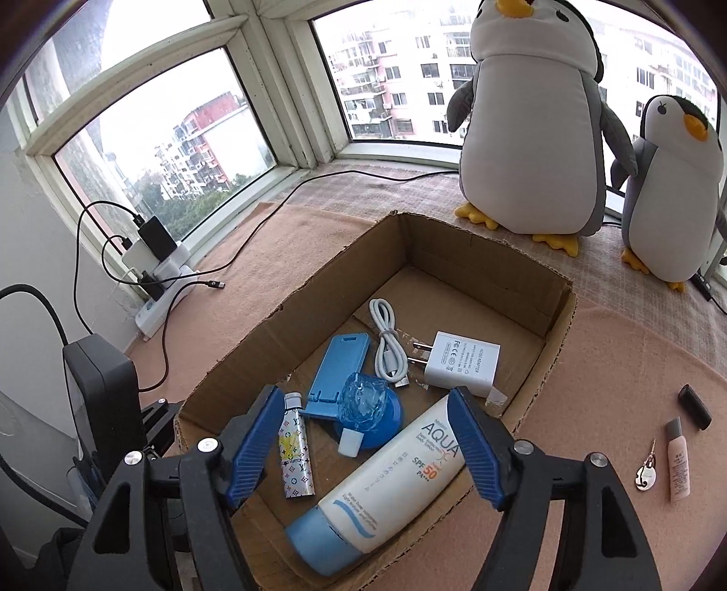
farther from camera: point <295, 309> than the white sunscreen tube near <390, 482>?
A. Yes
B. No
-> A. Yes
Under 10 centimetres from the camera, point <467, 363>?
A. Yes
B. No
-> B. No
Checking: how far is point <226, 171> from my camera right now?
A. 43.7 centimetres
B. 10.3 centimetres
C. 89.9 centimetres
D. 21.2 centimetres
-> A. 43.7 centimetres
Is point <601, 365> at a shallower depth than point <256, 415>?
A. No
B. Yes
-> A. No
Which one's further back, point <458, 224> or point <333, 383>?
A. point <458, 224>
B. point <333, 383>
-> A. point <458, 224>
